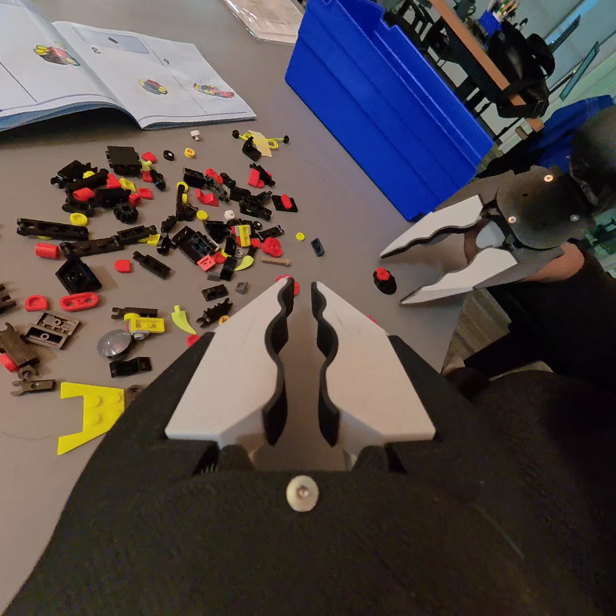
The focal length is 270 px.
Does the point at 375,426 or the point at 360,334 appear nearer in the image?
the point at 375,426

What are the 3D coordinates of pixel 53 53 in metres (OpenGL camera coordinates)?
(-0.165, 0.165, -0.176)

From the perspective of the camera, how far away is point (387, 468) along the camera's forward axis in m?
0.059

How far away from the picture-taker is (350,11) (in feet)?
1.260

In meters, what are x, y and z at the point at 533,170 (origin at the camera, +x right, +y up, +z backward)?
(0.197, 0.120, -0.238)

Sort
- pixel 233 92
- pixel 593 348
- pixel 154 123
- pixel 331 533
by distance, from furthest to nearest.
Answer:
pixel 593 348, pixel 233 92, pixel 154 123, pixel 331 533

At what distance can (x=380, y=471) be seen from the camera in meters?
0.057

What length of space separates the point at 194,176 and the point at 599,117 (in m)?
0.266

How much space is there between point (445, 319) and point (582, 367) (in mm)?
181

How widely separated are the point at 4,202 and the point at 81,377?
0.107 metres

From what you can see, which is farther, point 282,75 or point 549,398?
point 282,75

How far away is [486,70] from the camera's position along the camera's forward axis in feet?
3.889

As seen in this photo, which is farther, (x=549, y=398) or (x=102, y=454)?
(x=549, y=398)

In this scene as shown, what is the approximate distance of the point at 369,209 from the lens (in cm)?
35.3

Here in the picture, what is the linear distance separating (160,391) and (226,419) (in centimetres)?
2.2

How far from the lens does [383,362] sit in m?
0.084

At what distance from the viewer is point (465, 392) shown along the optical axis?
28.3 cm

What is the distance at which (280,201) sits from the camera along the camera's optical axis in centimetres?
26.3

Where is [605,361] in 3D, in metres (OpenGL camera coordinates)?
(0.351, -0.063, -0.322)

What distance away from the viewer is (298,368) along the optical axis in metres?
0.200

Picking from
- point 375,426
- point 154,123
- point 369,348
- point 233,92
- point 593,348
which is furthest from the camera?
point 593,348

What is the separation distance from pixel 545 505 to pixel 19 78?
1.392 ft

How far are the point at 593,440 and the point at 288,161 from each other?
370 mm
